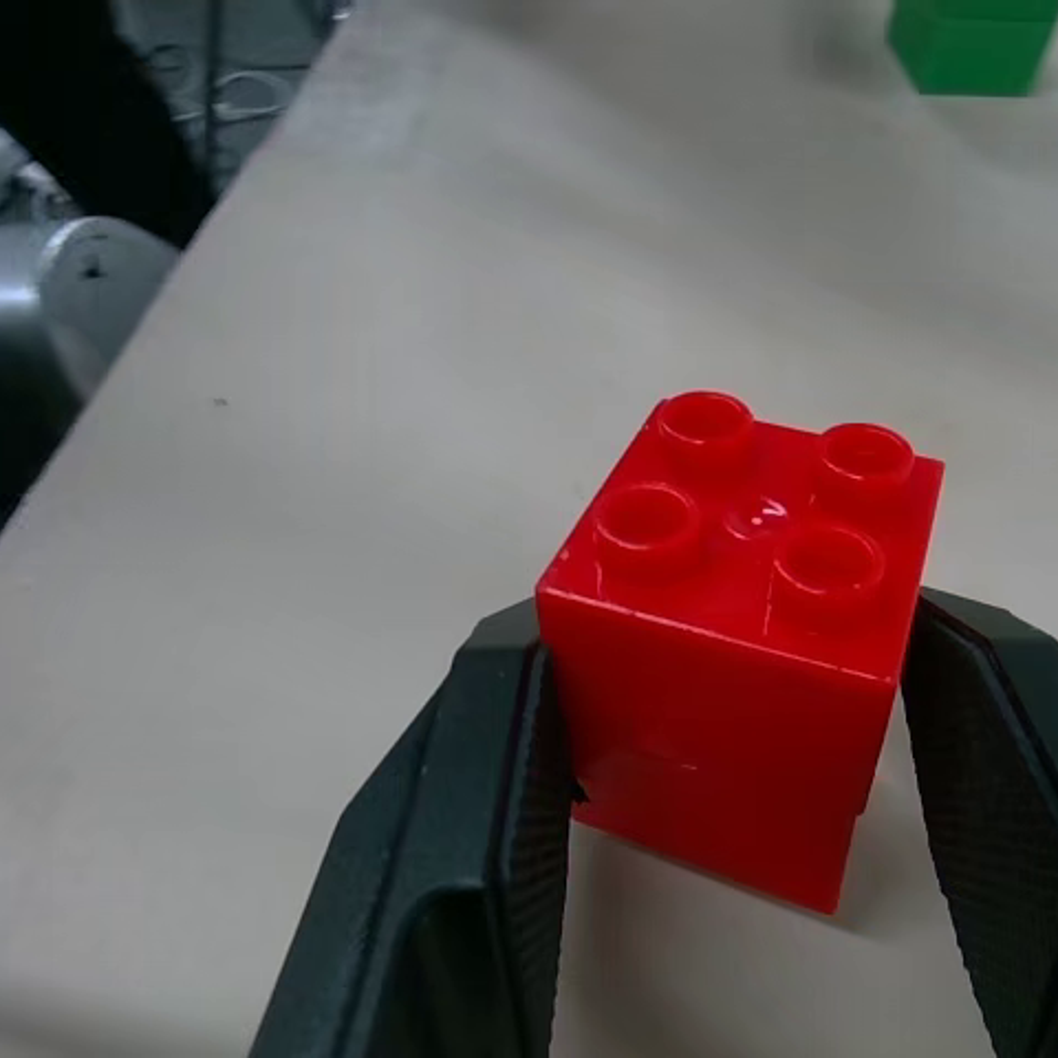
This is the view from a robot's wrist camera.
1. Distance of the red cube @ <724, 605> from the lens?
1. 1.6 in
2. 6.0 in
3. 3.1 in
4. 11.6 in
3
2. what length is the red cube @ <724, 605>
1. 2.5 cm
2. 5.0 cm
2
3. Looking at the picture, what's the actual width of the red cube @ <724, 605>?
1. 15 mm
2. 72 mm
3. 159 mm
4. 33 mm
4
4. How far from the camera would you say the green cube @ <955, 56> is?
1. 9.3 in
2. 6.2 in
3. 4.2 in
1
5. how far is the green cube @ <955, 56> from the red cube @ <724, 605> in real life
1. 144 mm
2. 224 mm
2
